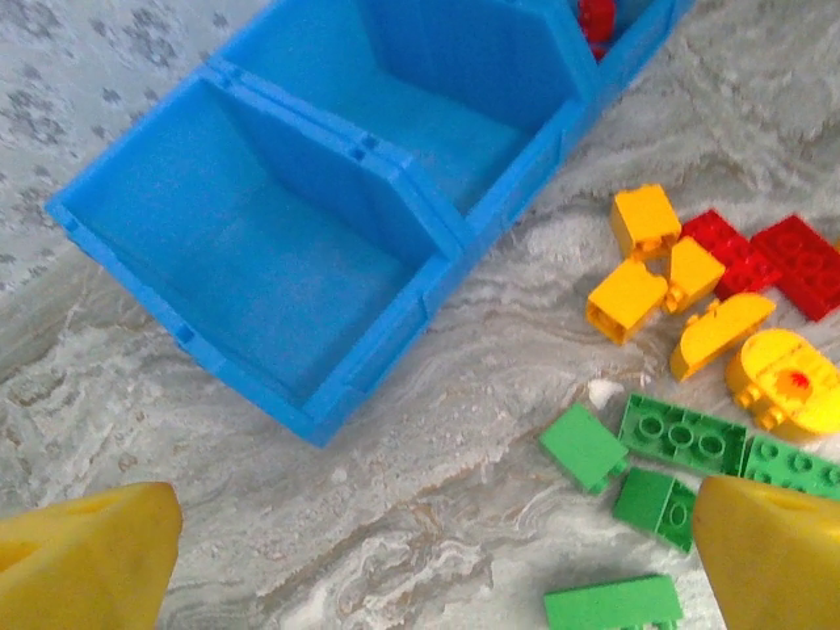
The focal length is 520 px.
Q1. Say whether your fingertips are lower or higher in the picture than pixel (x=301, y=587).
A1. Higher.

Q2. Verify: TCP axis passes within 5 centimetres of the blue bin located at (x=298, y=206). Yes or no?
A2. No.

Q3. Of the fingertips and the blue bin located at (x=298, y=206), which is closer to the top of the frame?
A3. The blue bin located at (x=298, y=206).

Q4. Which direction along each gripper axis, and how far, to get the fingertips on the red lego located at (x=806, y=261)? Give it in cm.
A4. Right: 23.2 centimetres, down: 3.4 centimetres and forward: 23.3 centimetres.

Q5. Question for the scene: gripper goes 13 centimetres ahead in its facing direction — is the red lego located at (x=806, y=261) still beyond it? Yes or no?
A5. Yes.

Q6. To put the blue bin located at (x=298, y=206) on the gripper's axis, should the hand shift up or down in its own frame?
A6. Down.

